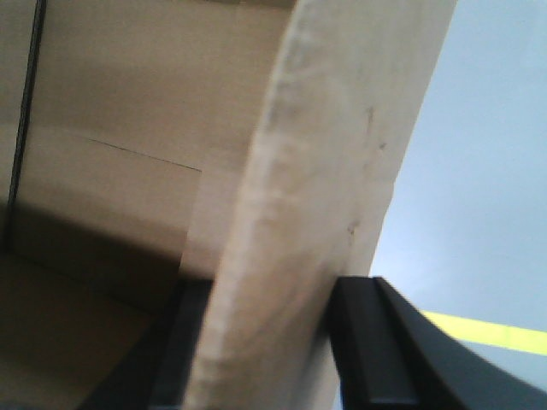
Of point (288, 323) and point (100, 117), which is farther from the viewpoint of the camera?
point (100, 117)

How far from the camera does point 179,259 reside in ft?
1.11

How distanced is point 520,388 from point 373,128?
0.253 ft

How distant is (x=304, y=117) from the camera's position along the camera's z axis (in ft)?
0.22

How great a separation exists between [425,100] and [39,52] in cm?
45.3

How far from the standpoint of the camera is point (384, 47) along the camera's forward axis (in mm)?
106

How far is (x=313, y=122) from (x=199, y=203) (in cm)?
26.4

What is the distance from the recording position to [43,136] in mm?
377

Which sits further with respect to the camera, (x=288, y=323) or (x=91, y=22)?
(x=91, y=22)

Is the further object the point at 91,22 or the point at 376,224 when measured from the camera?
the point at 91,22

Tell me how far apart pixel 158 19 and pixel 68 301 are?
23.4 cm

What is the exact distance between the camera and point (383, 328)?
3.35 inches

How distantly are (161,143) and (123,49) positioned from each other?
0.280 feet

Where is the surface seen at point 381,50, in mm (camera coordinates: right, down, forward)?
(27, -34, 104)

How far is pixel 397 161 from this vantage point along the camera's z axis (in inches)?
9.33

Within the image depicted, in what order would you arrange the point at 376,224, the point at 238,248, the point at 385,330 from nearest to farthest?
1. the point at 238,248
2. the point at 385,330
3. the point at 376,224

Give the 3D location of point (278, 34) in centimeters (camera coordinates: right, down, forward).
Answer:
(0.4, -10.9, 29.5)

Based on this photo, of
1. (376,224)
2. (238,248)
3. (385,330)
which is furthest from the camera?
(376,224)

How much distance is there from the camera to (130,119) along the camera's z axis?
34.8 cm

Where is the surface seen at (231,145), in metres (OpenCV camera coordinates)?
(-0.031, -0.034, 0.317)

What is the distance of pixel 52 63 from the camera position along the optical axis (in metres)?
0.37

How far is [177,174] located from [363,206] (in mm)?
222

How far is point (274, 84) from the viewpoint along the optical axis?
6.5 cm
